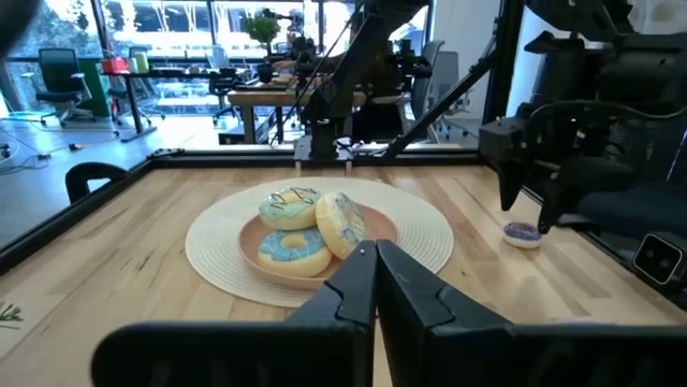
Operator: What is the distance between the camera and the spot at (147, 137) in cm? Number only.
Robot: 393
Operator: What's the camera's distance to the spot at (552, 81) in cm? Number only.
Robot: 37
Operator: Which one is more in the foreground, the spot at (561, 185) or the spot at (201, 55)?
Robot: spot at (561, 185)
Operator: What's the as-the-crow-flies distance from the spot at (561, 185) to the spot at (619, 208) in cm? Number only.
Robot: 119
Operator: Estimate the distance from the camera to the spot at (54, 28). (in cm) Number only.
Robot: 390
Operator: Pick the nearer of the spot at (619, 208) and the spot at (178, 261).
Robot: spot at (178, 261)
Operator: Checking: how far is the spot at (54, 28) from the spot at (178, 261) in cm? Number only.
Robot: 507
